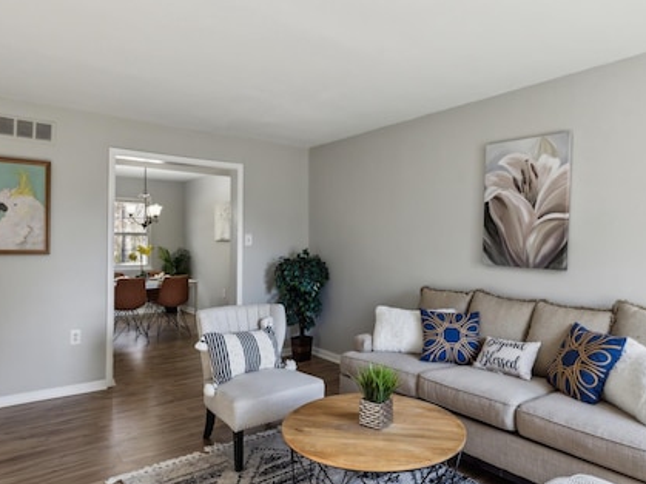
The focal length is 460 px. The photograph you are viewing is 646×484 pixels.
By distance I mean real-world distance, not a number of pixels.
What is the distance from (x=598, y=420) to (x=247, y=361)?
197cm

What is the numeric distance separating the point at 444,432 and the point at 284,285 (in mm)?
3047

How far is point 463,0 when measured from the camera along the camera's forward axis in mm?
2126

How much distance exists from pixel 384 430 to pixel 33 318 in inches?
123

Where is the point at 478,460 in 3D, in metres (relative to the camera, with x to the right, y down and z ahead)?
(0.90, 1.26, 2.64)

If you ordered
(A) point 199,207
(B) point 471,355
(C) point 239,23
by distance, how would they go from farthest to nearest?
(A) point 199,207, (B) point 471,355, (C) point 239,23

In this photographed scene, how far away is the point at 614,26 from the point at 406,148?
1980mm

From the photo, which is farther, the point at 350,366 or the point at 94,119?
the point at 94,119

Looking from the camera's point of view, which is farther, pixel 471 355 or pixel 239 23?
pixel 471 355

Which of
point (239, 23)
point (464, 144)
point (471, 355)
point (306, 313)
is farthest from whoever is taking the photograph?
point (306, 313)

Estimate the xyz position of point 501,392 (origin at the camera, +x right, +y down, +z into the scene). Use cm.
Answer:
(98, 82, 251)

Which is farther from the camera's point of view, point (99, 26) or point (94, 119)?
point (94, 119)

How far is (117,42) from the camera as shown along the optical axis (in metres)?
2.58

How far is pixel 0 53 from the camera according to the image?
272 centimetres

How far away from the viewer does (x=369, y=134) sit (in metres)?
4.59

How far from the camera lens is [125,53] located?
107 inches

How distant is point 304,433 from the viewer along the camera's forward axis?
197cm

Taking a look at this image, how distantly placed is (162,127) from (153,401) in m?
2.47

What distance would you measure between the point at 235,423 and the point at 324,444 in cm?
87

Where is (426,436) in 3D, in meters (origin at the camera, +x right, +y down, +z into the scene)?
(0.44, 0.82, 1.94)

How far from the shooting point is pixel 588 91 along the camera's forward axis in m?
2.95

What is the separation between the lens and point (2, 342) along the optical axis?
3.56 meters

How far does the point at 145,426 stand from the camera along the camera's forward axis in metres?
3.19
